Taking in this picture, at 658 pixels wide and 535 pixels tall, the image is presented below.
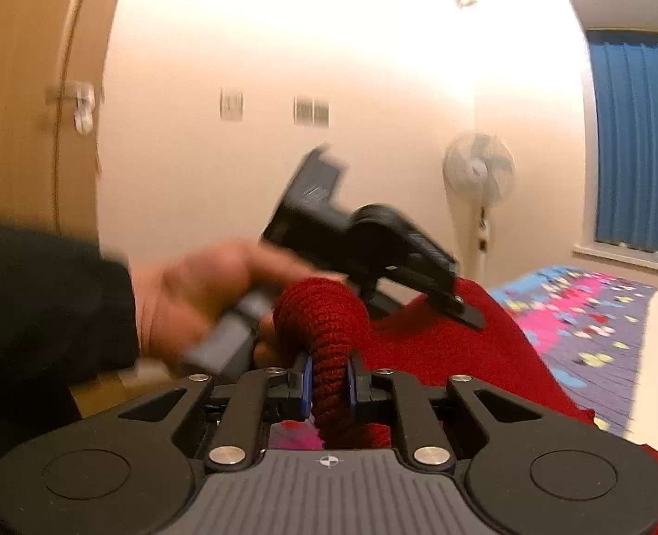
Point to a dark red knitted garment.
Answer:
(464, 347)

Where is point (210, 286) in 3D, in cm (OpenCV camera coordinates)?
(-7.3, 1.1, 20.4)

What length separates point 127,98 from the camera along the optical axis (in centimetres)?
91.3

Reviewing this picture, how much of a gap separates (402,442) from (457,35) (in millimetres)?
2501

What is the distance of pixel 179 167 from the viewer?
3.526ft

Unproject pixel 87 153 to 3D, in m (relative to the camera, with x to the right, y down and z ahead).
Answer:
(-0.704, -0.336, 0.798)

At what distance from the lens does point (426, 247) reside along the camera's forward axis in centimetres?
23.5

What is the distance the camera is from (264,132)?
123.0 centimetres

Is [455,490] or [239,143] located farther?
[239,143]

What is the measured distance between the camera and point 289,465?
54 millimetres

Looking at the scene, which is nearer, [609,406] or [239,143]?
[609,406]

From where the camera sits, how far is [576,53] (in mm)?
1433

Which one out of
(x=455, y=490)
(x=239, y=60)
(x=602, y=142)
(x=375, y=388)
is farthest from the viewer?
(x=602, y=142)

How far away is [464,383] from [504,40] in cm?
251.1

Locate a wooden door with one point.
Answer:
(23, 101)

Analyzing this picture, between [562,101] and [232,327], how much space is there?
88.16 inches

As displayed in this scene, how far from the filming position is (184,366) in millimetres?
177

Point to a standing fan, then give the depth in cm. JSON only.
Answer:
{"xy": [478, 170], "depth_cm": 174.1}

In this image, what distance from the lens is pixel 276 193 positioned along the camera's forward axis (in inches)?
51.77

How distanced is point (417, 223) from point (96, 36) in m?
1.731
